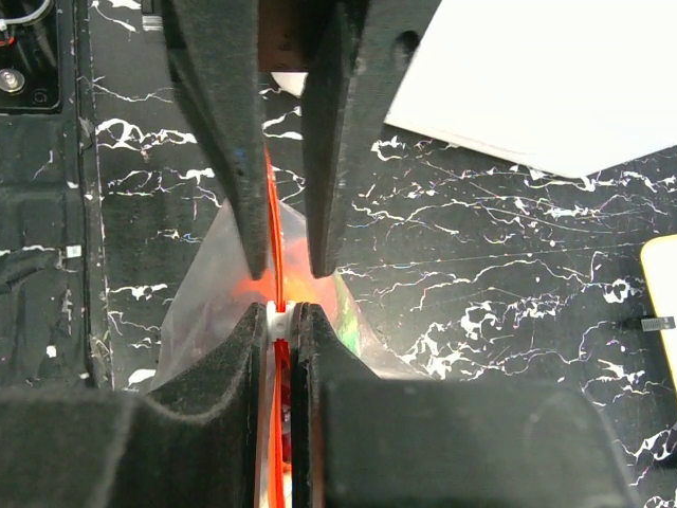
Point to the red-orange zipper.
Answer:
[276,243]

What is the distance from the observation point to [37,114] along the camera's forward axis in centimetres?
34.6

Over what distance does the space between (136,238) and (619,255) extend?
51.2cm

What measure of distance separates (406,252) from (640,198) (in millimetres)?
336

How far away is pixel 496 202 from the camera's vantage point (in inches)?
19.33

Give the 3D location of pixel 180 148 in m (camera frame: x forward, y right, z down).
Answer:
(0.382, -0.135, -0.089)

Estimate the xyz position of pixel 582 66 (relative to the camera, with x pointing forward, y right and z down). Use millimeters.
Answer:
(365, 187, -145)

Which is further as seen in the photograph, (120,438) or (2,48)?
(2,48)

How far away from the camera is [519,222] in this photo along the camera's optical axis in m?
0.496

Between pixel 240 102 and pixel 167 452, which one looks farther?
pixel 240 102

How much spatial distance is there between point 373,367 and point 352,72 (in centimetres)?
30.7

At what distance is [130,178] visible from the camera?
361mm

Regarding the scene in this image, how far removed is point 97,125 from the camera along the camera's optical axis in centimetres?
36.1

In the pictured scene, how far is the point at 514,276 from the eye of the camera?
0.476 meters

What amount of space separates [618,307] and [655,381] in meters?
0.087

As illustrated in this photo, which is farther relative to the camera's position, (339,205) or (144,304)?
(144,304)

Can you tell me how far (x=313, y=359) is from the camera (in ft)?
0.305

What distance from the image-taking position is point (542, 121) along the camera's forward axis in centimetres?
39.4
